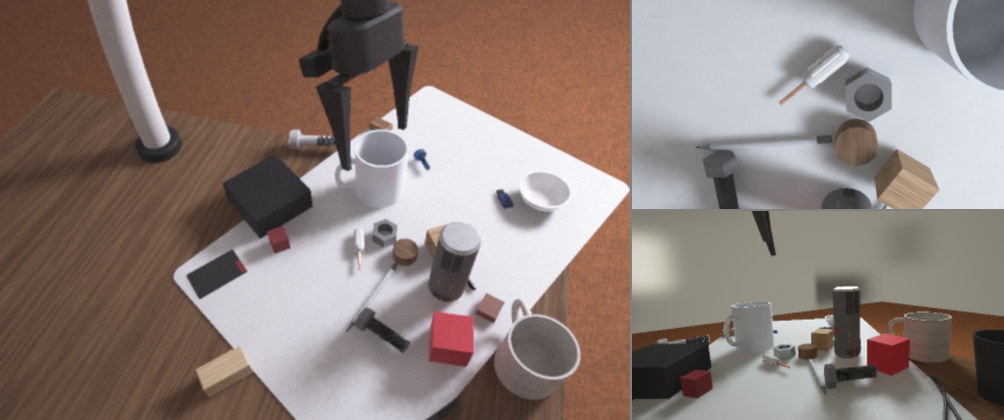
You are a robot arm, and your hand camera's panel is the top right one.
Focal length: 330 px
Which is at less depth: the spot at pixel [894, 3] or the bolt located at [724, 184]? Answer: spot at pixel [894, 3]
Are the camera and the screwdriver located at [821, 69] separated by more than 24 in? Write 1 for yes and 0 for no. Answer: 0
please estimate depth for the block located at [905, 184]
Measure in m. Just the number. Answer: 0.289
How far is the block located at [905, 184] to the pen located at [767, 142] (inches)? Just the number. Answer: 5.2
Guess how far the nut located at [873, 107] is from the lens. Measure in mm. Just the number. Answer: 295
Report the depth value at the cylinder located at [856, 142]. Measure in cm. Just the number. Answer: 29.9
